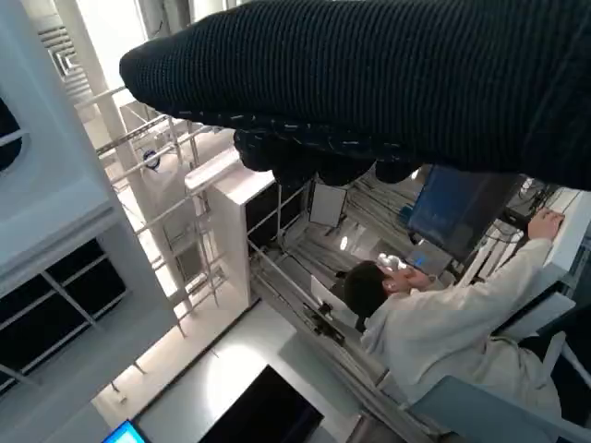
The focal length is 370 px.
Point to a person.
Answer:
(444,324)

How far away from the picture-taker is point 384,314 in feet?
3.75

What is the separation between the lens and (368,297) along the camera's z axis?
1.21 metres
